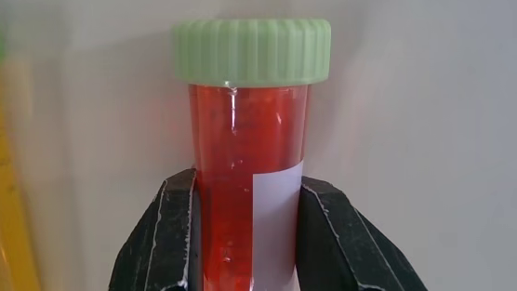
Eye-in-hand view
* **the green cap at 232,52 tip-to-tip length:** 3.4 centimeters
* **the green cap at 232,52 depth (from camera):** 7.4 centimeters
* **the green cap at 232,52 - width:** 1.3 centimeters
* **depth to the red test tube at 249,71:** 7.4 centimeters
